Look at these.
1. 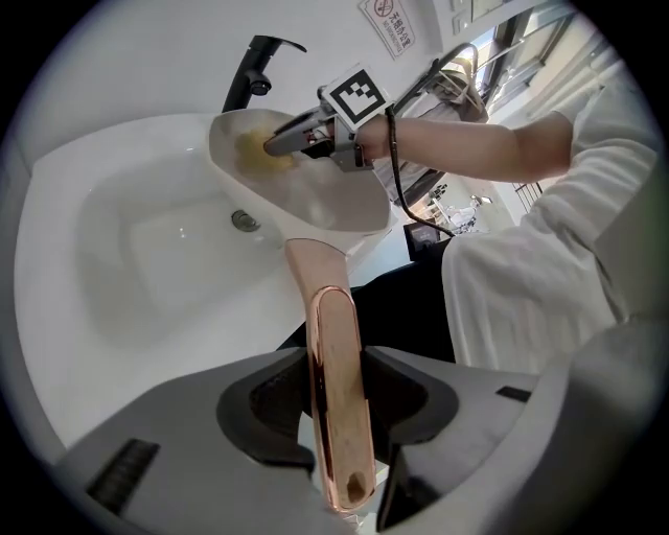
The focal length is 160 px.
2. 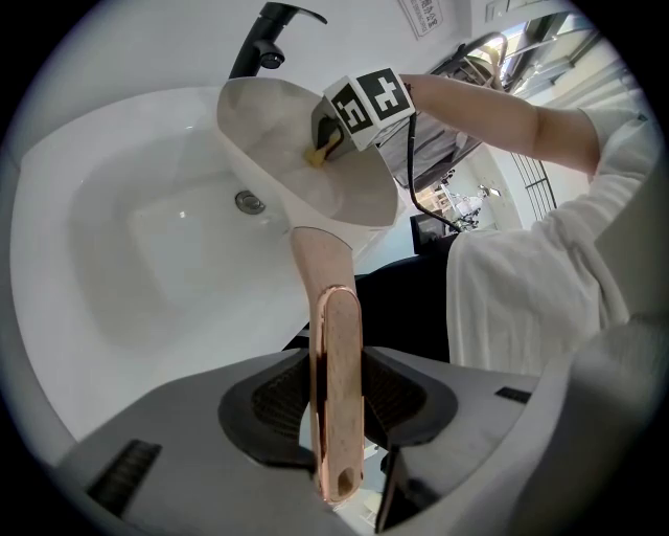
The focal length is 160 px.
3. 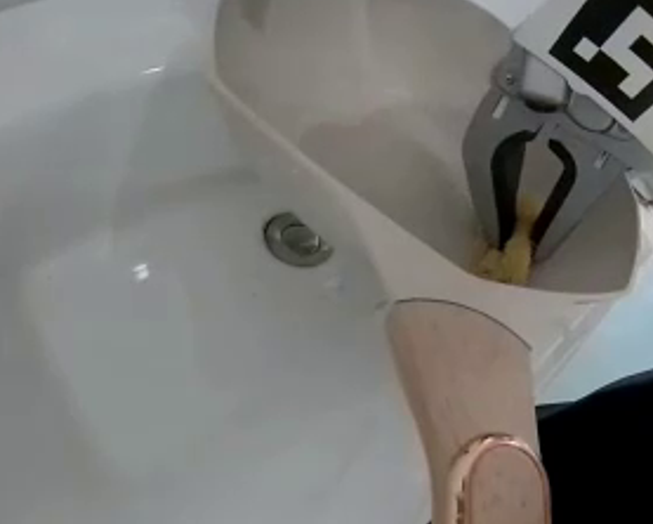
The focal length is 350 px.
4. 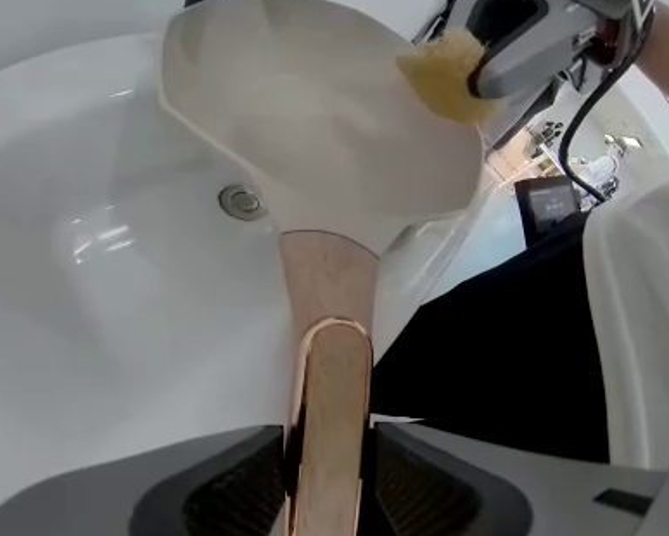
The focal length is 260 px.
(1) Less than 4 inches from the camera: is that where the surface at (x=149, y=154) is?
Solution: No.
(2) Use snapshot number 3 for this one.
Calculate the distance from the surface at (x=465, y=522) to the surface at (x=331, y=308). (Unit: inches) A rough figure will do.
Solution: Around 10 inches.
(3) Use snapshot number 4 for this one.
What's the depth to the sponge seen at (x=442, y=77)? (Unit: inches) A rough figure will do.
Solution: Around 6 inches.
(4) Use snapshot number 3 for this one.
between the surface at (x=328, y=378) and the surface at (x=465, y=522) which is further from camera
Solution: The surface at (x=328, y=378).
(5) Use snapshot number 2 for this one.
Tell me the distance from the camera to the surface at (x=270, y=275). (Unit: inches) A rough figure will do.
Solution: Around 10 inches.
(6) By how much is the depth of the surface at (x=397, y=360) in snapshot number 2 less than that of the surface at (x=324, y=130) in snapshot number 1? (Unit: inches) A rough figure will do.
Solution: 4 inches.
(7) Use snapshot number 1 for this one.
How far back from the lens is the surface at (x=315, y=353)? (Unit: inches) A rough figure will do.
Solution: Around 3 inches.
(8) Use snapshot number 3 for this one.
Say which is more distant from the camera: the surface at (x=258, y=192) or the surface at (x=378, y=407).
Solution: The surface at (x=258, y=192).
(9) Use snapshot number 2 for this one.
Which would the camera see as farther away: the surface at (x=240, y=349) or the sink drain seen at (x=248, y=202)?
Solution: The sink drain seen at (x=248, y=202).
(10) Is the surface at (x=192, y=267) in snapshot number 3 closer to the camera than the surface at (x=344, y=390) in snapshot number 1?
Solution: No.
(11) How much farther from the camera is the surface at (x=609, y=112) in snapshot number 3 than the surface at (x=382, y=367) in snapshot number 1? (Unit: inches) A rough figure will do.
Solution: 3 inches.
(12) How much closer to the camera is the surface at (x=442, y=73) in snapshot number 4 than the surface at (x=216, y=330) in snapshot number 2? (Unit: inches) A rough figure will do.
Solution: 2 inches.
